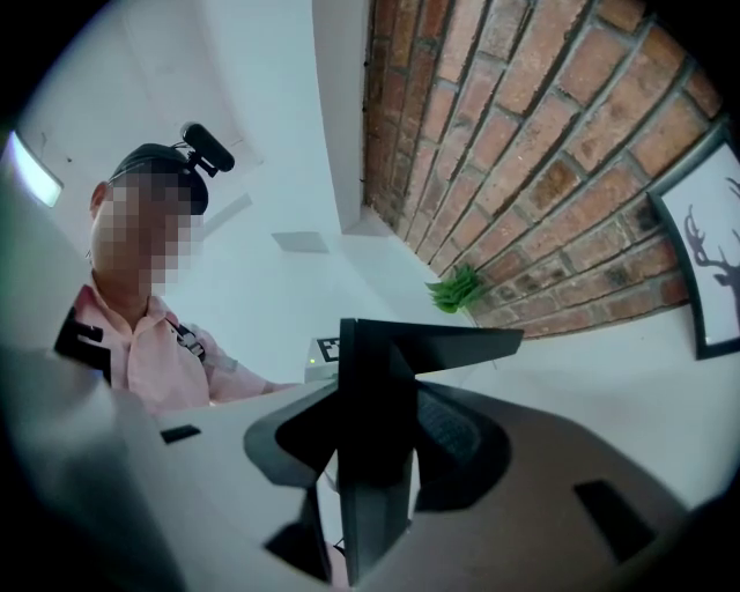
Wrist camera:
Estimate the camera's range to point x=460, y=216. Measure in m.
Approx. 0.349 m.
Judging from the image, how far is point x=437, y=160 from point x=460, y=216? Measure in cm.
Approx. 13.2 cm.
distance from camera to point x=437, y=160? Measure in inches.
Approx. 11.7 in.
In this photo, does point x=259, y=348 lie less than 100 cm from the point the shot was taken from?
Yes.
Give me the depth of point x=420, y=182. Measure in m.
Approx. 0.374 m.
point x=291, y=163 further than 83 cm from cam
No.
